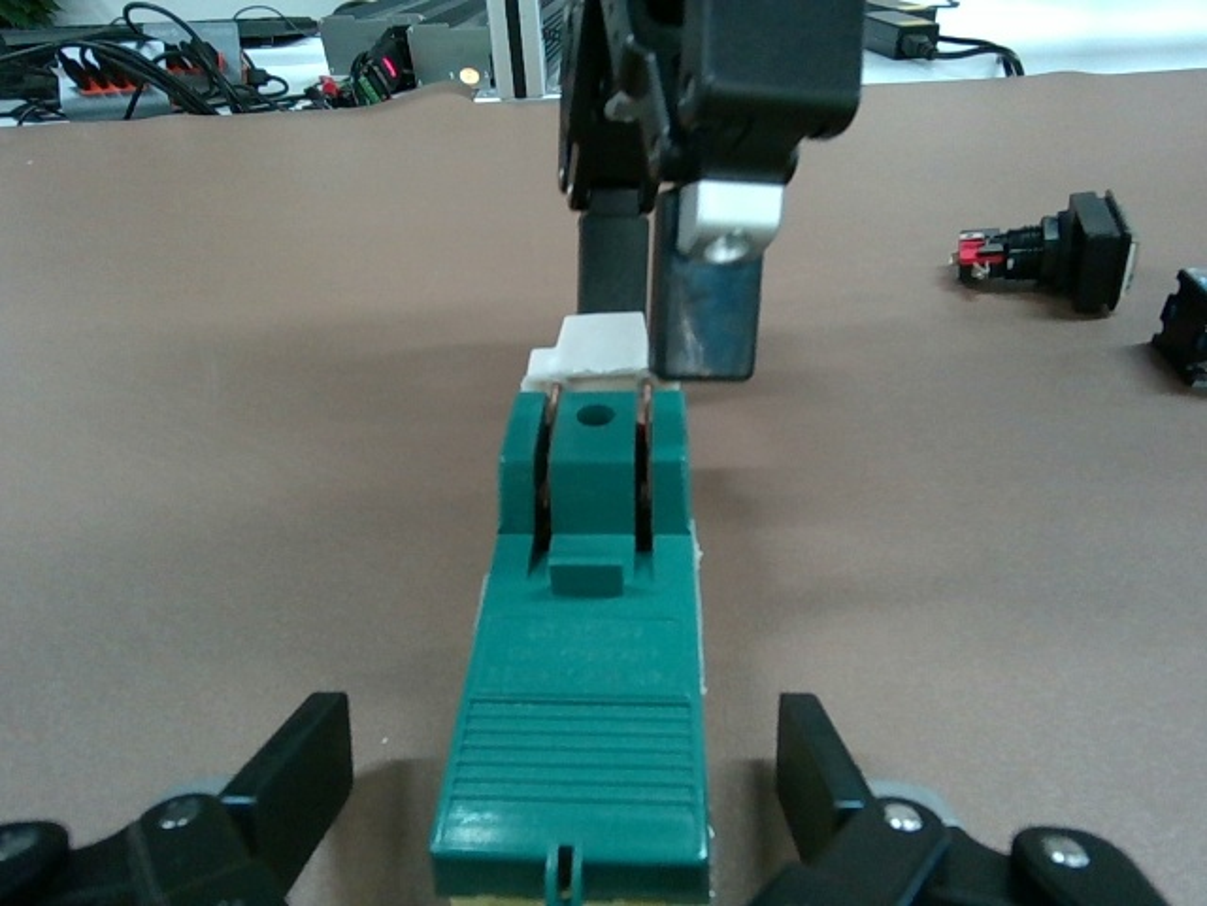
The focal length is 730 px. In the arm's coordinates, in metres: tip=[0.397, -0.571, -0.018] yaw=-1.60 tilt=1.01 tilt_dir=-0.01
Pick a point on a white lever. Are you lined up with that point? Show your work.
White lever: at (600, 344)
Spot straight below the gripper: (563, 737)
Error right in the picture ≈ 0.011 m
Error up in the picture ≈ 0.074 m
Picture right, in the arm's axes = (cos(yaw), sin(yaw)) = (cos(-1.60), sin(-1.60)) = (-0.029, -1.000)
Picture up, in the arm's axes = (-sin(yaw), cos(yaw)) = (1.000, -0.029)
Move = error right · picture right + error up · picture up = 0.011 · (-0.029, -1.000) + 0.074 · (1.000, -0.029) = (0.074, -0.013) m
Target = tip + move = (0.397, -0.571) + (0.074, -0.013) = (0.471, -0.584) m
Distance to move = √(0.074² + (-0.013)²) = 0.075 m
Lined up (within 0.02 m)? 0.075 ≥ 0.02, so no
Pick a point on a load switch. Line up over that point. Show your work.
Load switch: at (587, 644)
Spot straight below the gripper: (563, 737)
Error right in the picture ≈ 0.007 m
Error up in the picture ≈ -0.007 m (measured parallel to the ground, though from here the point appears above the landing spot)
Picture right, in the arm's axes = (cos(yaw), sin(yaw)) = (cos(-1.60), sin(-1.60)) = (-0.029, -1.000)
Picture up, in the arm's axes = (-sin(yaw), cos(yaw)) = (1.000, -0.029)
Move = error right · picture right + error up · picture up = 0.007 · (-0.029, -1.000) + (-0.007) · (1.000, -0.029) = (-0.007, -0.007) m
Target = tip + move = (0.397, -0.571) + (-0.007, -0.007) = (0.390, -0.578) m
Distance to move = √((-0.007)² + (-0.007)²) = 0.010 m
Lined up before the move (within 0.02 m)? 0.010 < 0.02, so yes
